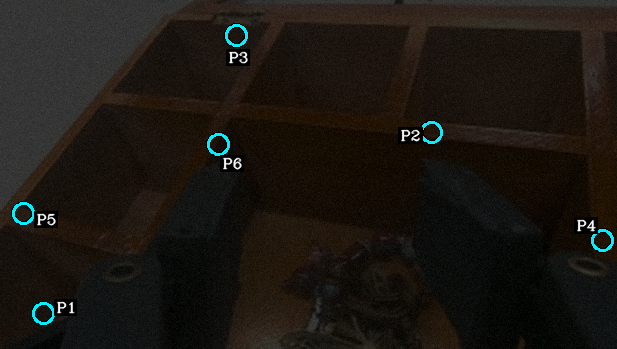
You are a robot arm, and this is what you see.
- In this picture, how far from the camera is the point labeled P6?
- Approx. 16.2 cm.
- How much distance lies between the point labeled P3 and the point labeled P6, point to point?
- Approx. 7.9 cm.
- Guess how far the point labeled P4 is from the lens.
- Approx. 11.5 cm.
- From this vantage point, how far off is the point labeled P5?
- Approx. 15.3 cm.
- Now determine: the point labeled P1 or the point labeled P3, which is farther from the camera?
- The point labeled P3.
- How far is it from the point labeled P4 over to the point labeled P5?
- Approx. 18.2 cm.
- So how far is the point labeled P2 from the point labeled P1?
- Approx. 16.5 cm.
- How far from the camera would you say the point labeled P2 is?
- Approx. 14.9 cm.
